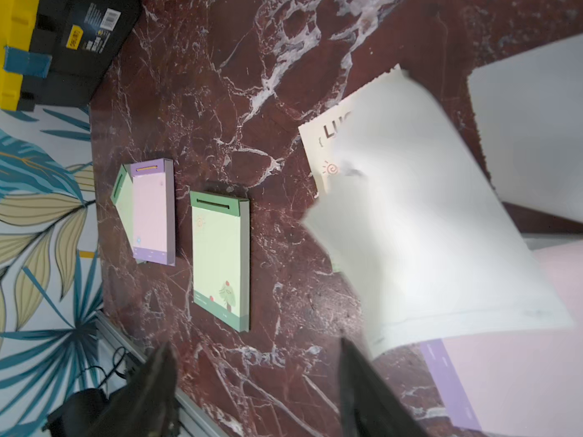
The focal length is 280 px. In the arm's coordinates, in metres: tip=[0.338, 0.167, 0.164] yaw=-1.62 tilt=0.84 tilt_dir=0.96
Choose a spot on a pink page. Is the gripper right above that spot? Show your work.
Pink page: pixel (555, 384)
Spot straight below the gripper: (398, 260)
Gap right in the picture ≈ 0.081 m
Gap up in the picture ≈ -0.042 m
Picture right, in the arm's axes = (cos(yaw), sin(yaw)) = (cos(-1.62), sin(-1.62)) = (-0.049, -0.999)
Picture up, in the arm's axes = (-sin(yaw), cos(yaw)) = (0.999, -0.049)
Move = gap right × picture right + gap up × picture up = 0.081 × (-0.049, -0.999) + (-0.042) × (0.999, -0.049) = (-0.046, -0.079) m
New position = tip + move = (0.338, 0.167) + (-0.046, -0.079) = (0.292, 0.088) m
Length of the move = √((-0.046)² + (-0.079)²) = 0.091 m
Lined up (within 0.02 m)? 0.091 ≥ 0.02, so no
